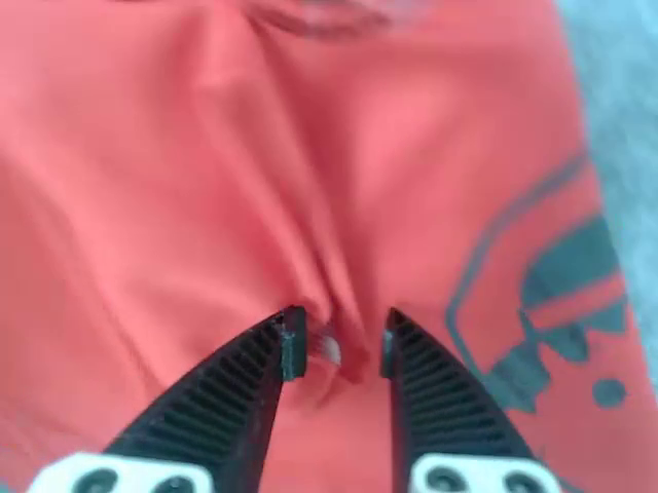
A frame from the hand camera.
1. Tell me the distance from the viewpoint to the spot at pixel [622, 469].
152 millimeters
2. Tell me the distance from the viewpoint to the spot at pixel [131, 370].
143 millimeters
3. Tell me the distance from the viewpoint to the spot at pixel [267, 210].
128 millimeters
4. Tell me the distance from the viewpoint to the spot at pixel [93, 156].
123 millimeters
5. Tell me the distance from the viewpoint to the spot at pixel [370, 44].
116 millimeters
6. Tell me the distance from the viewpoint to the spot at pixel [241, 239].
130 millimeters
